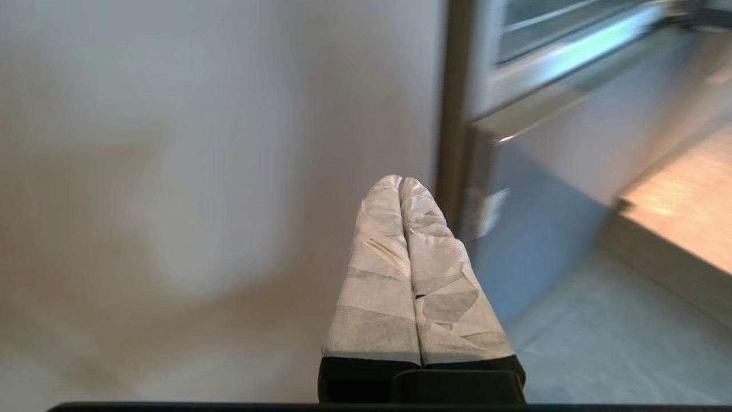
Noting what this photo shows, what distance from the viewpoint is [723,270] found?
4.057 ft

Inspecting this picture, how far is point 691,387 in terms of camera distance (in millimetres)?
1009

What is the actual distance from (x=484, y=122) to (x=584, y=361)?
0.897 meters

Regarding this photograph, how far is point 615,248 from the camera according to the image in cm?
131.9

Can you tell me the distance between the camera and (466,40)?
460 mm

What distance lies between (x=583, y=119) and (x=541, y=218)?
0.762ft

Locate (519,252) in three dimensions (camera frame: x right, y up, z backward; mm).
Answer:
(344, -93, -826)

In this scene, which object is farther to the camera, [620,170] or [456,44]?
[620,170]

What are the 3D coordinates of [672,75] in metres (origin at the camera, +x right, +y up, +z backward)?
(0.633, 0.278, -0.758)

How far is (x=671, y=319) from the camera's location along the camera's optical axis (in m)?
1.134

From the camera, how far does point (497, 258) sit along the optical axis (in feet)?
2.512

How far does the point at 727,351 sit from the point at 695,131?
96.8cm

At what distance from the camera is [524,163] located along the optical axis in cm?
58.4

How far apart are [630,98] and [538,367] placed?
75.2 cm

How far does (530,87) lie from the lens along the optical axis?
1.891 ft

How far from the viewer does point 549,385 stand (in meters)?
1.019

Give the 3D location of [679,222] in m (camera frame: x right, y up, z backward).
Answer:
(1.180, -0.045, -1.378)

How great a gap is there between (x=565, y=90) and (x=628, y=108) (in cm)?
23.3

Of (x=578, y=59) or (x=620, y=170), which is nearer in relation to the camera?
(x=578, y=59)

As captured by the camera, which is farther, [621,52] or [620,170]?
[620,170]

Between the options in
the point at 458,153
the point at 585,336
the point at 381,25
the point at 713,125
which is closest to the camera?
the point at 381,25

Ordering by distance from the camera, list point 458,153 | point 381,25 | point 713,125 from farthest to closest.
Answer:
1. point 713,125
2. point 458,153
3. point 381,25

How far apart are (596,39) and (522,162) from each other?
0.268m
